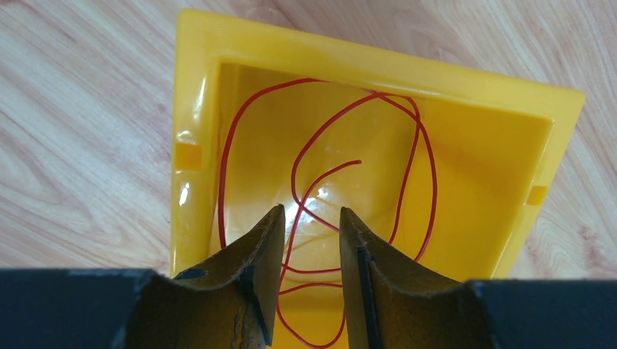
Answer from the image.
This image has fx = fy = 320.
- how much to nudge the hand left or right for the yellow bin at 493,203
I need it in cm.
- right: 6.8 centimeters
